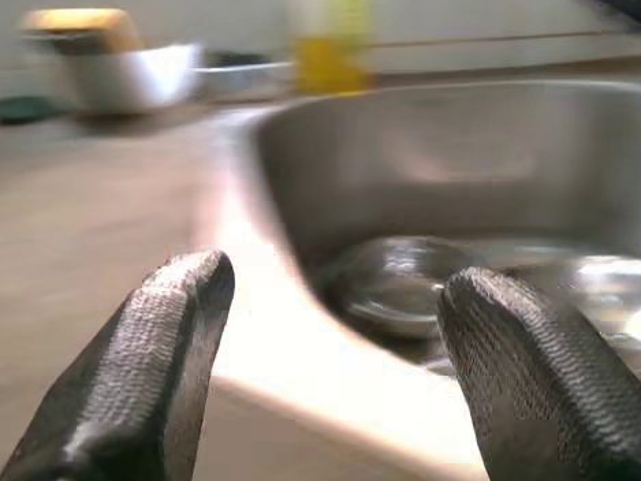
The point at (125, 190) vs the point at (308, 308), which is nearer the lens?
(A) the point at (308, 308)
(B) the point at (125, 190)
(A) the point at (308, 308)
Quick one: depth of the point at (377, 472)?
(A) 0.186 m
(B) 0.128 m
(B) 0.128 m
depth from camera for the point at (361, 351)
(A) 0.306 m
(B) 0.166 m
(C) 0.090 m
(B) 0.166 m
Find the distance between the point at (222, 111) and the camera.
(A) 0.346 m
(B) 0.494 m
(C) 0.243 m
(B) 0.494 m
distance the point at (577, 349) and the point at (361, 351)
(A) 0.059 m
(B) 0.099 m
(B) 0.099 m
